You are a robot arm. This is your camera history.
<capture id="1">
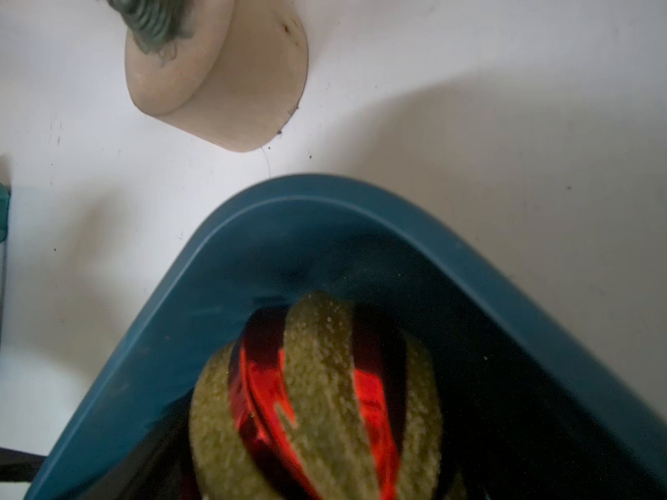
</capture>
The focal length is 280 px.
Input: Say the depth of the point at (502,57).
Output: 0.106 m
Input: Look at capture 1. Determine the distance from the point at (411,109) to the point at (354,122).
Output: 0.025 m
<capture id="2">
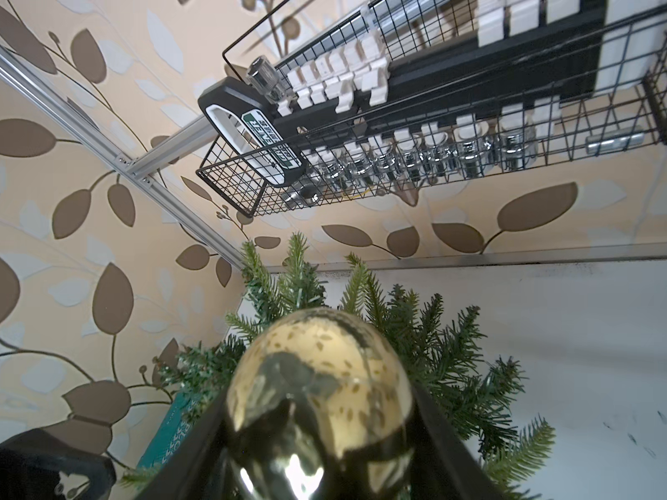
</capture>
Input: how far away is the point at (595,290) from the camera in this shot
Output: 0.415 m
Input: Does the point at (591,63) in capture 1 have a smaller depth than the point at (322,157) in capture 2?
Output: yes
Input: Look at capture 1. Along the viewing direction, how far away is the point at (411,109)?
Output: 0.119 m
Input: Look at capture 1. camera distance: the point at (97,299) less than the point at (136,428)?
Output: no
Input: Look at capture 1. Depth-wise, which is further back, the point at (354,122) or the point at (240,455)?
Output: the point at (354,122)
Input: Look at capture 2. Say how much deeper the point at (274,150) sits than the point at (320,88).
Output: 0.073 m
